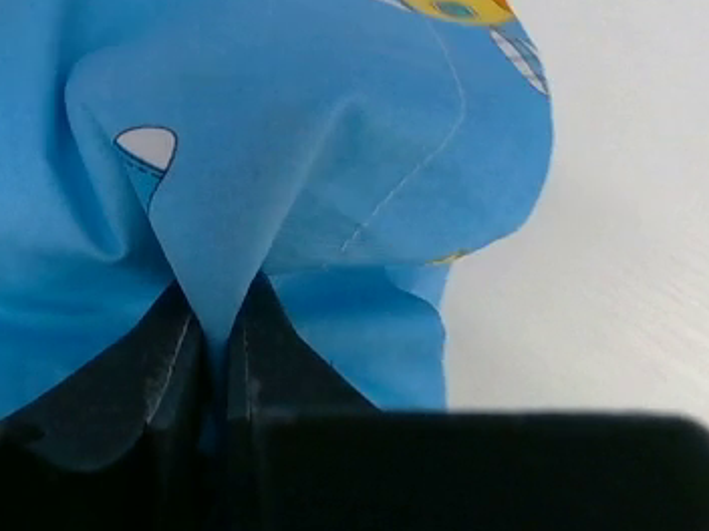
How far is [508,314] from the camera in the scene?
0.292 m

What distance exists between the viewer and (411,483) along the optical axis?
0.034 meters

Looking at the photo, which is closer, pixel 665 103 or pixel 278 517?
pixel 278 517

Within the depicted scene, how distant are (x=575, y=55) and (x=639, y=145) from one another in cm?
4.0

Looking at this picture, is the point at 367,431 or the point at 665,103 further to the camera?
the point at 665,103

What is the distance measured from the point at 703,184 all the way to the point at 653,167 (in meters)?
0.020

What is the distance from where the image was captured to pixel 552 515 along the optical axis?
0.110 feet

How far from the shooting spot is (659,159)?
0.951ft

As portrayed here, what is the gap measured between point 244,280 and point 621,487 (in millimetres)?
98

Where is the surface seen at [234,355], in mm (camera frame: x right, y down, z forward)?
(-15, 11, 99)

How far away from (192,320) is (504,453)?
0.271ft

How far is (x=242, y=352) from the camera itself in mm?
99

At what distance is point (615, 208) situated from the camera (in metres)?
0.291

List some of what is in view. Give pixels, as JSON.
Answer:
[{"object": "blue cloth", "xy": [244, 63]}]

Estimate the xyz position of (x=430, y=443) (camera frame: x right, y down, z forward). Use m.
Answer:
(0.003, 0.007, 0.035)

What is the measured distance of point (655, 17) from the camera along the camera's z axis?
0.279m

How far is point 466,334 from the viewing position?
0.951ft
